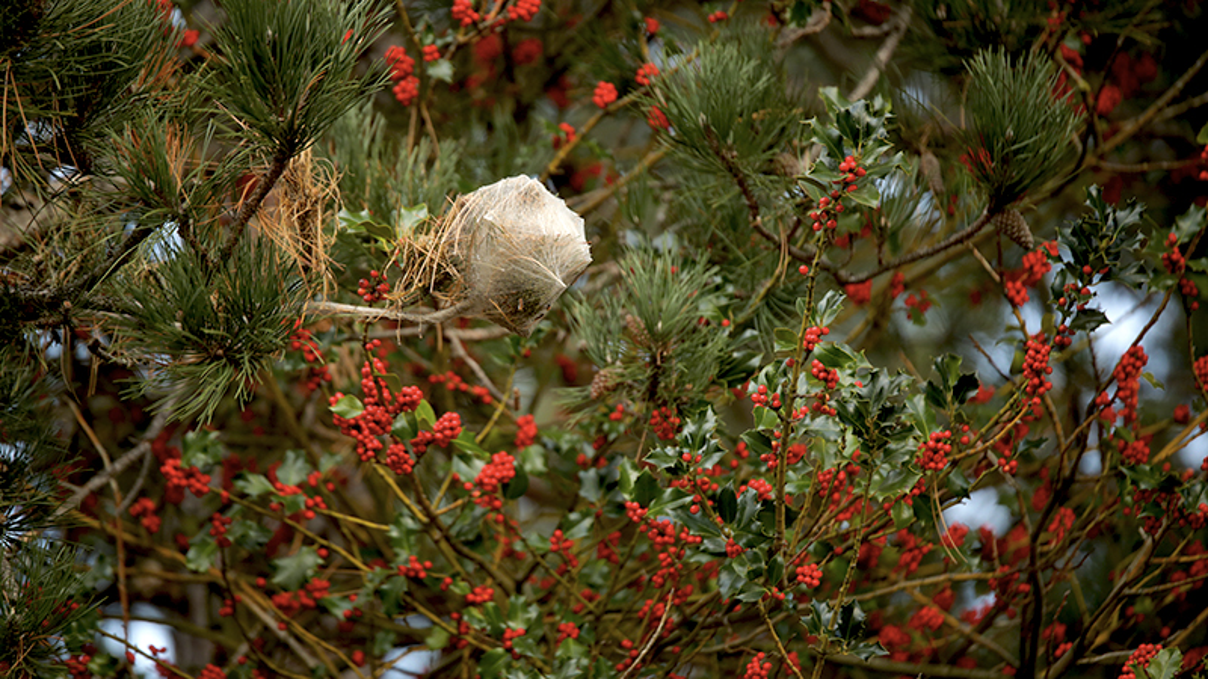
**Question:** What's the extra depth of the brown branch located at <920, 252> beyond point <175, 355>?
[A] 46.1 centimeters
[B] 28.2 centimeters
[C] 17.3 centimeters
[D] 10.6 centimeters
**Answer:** C

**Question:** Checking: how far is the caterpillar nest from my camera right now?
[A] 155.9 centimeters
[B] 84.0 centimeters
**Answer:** B

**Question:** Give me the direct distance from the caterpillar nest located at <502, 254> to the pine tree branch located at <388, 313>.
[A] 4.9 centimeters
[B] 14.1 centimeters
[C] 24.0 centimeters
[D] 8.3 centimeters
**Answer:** D

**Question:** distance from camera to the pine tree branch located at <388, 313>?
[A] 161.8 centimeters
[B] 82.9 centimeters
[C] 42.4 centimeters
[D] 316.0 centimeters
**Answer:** B

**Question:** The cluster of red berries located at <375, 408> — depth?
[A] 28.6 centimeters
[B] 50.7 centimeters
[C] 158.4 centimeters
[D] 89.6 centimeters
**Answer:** D

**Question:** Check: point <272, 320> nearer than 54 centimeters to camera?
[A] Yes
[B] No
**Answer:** B

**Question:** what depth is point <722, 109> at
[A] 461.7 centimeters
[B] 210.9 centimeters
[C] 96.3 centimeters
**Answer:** C

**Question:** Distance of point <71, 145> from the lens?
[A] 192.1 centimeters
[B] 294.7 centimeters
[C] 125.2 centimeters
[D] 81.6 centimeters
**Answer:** D

